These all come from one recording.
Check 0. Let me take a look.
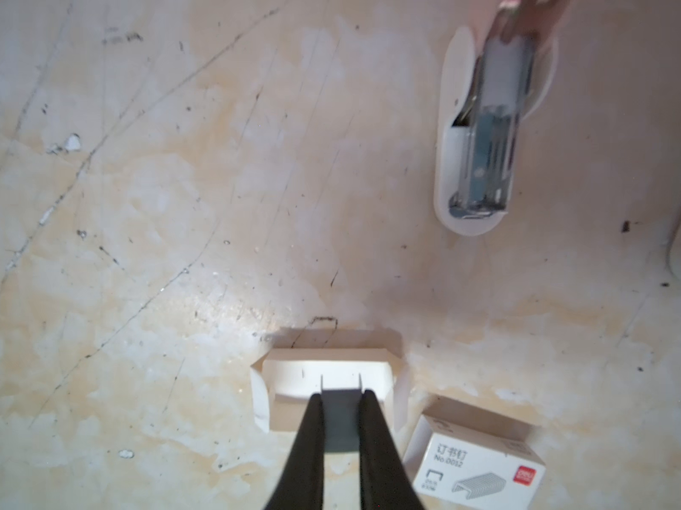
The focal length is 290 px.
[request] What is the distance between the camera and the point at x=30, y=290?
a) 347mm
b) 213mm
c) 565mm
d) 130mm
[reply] d
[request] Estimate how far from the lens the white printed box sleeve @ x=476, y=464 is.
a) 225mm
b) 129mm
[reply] b
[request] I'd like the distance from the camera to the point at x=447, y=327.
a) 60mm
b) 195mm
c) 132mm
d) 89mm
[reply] c
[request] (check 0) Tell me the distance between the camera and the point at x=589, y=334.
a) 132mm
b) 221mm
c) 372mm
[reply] a
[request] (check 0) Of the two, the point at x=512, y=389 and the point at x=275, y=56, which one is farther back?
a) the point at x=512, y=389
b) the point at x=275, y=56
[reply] a
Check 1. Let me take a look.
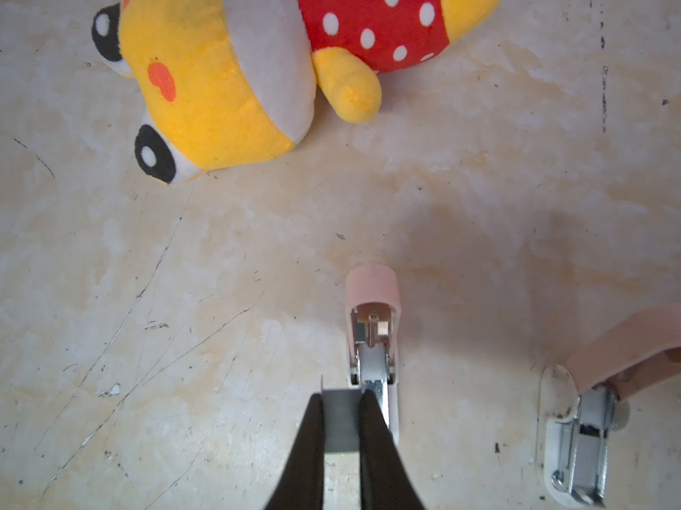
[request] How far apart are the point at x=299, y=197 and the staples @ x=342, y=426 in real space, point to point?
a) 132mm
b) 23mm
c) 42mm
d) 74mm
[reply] a
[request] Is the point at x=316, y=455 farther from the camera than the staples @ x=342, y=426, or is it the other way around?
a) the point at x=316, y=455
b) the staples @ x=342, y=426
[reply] b
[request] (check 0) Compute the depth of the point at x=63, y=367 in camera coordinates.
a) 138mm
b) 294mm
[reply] a
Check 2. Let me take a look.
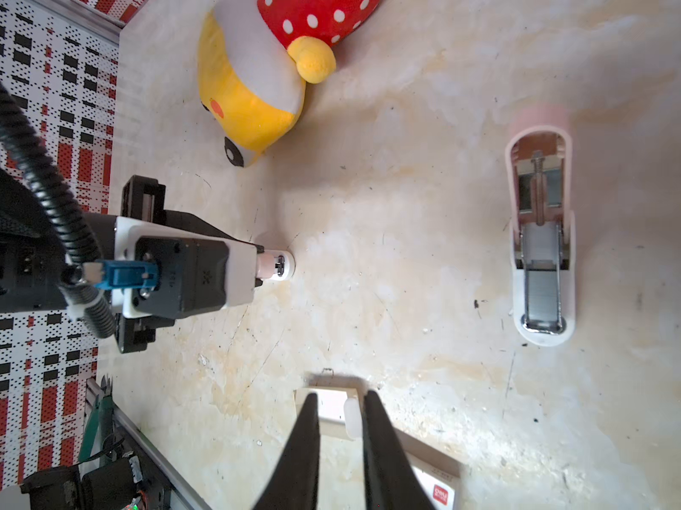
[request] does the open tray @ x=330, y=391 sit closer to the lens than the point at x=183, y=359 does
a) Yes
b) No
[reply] a
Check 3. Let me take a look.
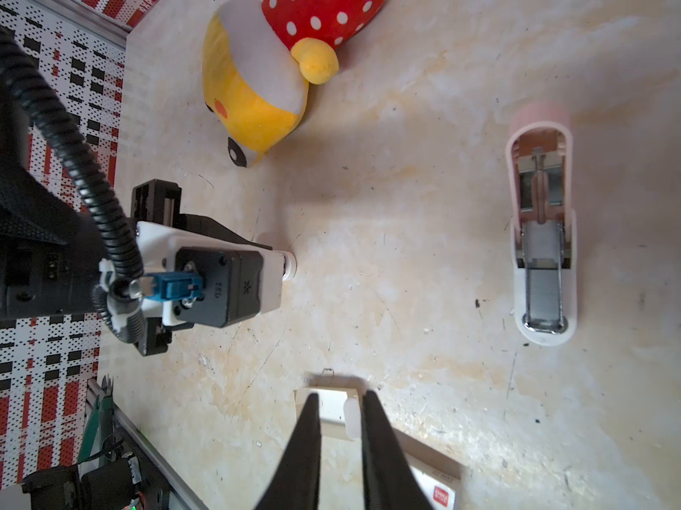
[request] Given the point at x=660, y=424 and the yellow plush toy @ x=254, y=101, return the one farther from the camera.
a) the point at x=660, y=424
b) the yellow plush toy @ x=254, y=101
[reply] b
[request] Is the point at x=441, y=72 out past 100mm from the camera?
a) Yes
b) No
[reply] a
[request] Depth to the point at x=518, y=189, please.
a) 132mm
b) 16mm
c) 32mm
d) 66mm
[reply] a
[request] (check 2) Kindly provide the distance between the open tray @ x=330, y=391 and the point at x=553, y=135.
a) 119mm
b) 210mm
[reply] b
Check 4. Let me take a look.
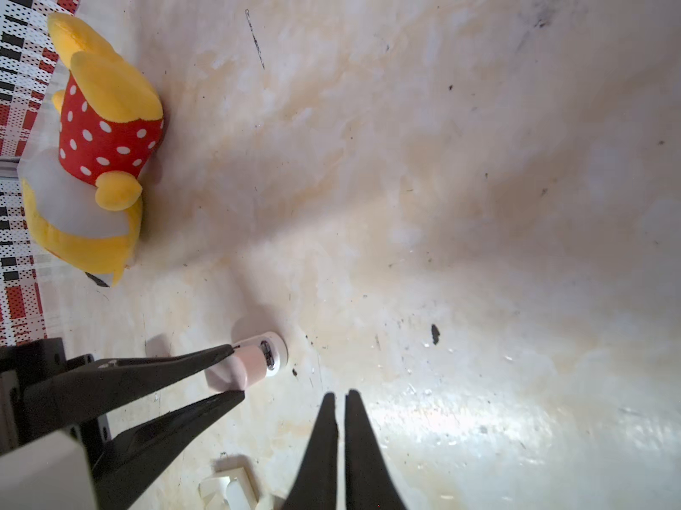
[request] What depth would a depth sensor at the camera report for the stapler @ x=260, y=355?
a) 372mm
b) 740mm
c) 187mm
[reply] c
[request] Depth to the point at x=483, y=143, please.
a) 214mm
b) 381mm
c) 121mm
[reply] c
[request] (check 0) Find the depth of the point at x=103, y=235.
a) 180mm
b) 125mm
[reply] b
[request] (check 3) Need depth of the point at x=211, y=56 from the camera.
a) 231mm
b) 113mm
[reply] a
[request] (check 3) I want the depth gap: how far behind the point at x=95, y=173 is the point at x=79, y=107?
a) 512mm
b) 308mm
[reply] a
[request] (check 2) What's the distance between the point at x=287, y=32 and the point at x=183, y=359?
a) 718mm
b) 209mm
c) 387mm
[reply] c
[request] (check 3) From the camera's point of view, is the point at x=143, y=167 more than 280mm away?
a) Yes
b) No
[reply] a
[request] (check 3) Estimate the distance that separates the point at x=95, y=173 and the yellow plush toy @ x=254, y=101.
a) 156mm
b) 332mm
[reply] a
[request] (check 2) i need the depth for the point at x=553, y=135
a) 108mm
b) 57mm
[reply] a
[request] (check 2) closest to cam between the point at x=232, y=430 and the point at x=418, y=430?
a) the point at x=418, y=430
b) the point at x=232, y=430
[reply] a
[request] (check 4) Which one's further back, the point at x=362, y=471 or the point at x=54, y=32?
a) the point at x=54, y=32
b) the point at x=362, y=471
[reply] a
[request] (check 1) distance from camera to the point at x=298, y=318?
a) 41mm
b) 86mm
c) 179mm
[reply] c
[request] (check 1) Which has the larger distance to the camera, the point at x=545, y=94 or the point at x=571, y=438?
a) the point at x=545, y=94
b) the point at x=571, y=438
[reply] a
